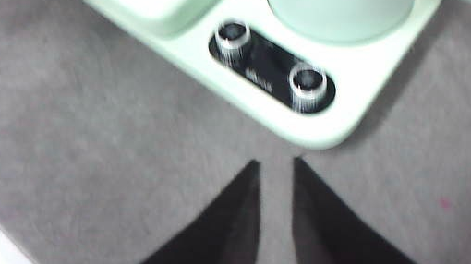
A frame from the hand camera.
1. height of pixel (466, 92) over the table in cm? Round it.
Approximately 0 centimetres.
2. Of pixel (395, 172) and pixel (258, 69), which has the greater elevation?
Pixel (258, 69).
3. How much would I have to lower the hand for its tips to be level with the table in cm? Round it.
Approximately 26 centimetres.
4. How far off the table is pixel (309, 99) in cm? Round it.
Approximately 7 centimetres.
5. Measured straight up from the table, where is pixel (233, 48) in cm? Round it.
Approximately 7 centimetres.
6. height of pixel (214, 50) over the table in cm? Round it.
Approximately 6 centimetres.
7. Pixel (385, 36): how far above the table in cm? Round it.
Approximately 6 centimetres.
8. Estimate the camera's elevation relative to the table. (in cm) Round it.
Approximately 38 centimetres.
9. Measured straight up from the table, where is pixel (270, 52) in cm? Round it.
Approximately 6 centimetres.
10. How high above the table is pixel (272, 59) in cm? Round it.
Approximately 6 centimetres.
